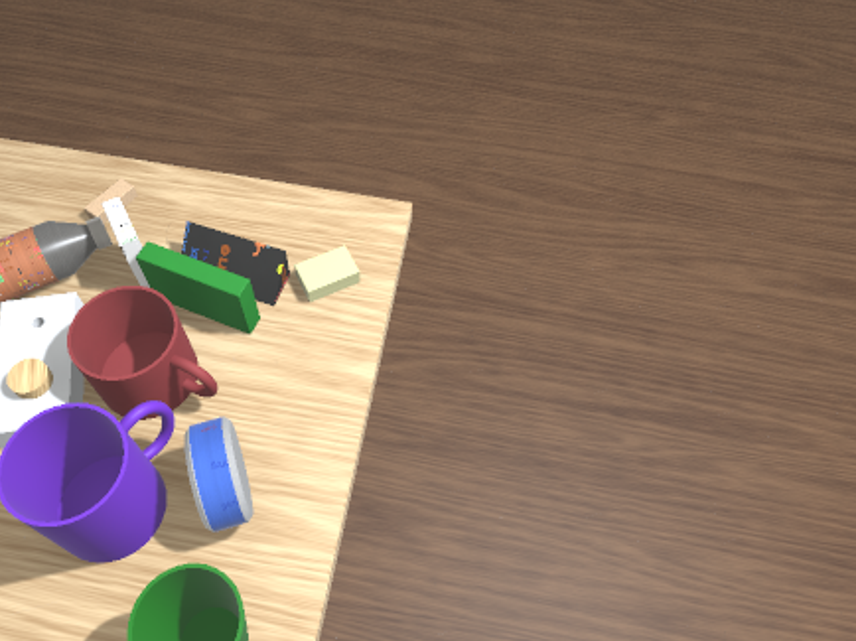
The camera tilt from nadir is 30°.
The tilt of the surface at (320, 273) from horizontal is 1°.
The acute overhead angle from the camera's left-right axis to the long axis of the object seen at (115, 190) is 54°.
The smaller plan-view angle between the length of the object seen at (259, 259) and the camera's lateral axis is 18°.
